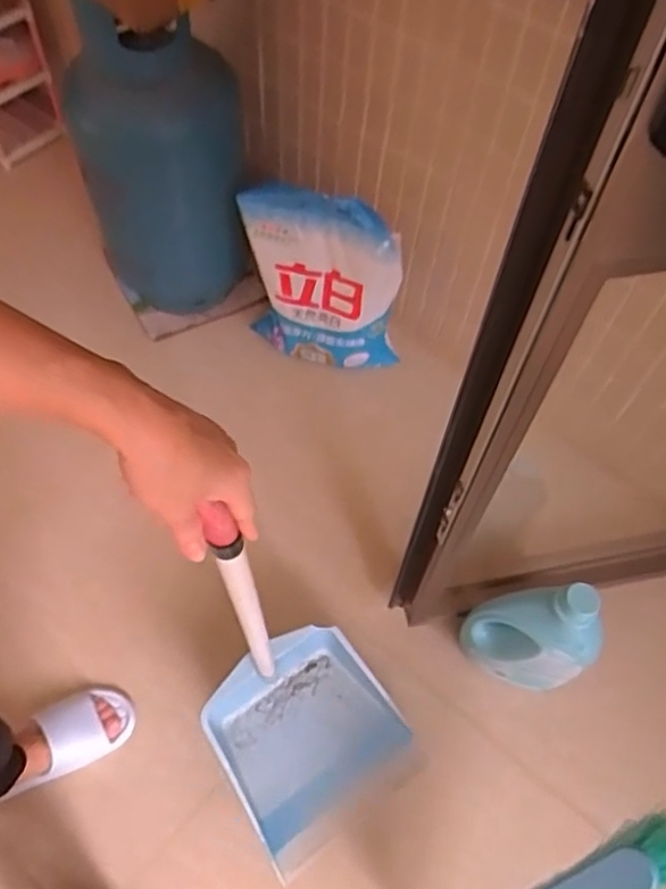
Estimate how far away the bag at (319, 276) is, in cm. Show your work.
Edges: (319, 192), (319, 362)
Physical size: about 33.9 cm
Size in the image = 362 - 192 = 170 px
Focal length: about 690 px
Distance from the camera = focal length * physical size / size in the image = 690 * 33.9 / 170 = 137.6 cm
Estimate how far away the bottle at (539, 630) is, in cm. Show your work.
Edges: (459, 636), (603, 636)
Physical size: about 21.9 cm
Size in the image = 603 - 459 = 144 px
Distance from the camera = focal length * physical size / size in the image = 690 * 21.9 / 144 = 104.9 cm
